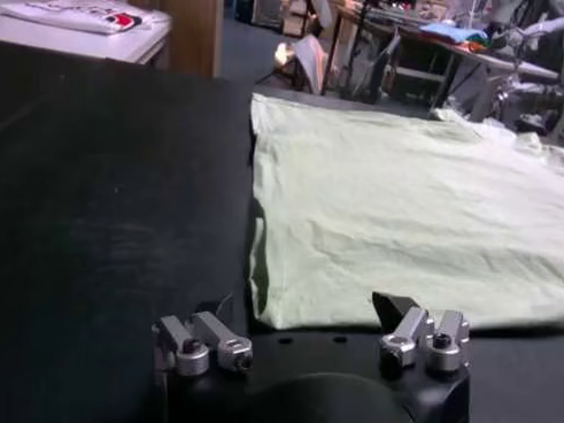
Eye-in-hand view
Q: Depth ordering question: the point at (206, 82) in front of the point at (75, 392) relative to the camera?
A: No.
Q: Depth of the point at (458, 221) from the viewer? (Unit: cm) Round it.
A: 38
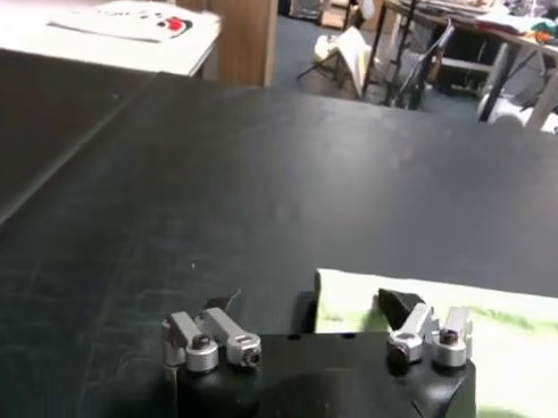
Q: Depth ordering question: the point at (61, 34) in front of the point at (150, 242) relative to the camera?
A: No.
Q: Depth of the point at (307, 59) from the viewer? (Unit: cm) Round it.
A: 382
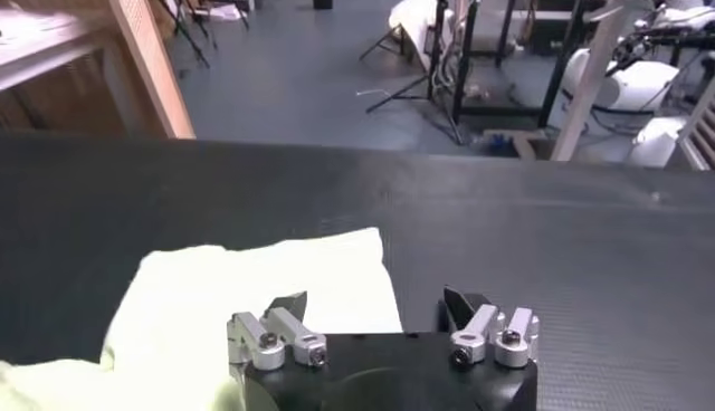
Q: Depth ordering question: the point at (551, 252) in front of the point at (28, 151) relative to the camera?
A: Yes.
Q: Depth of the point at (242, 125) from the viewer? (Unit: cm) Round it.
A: 212
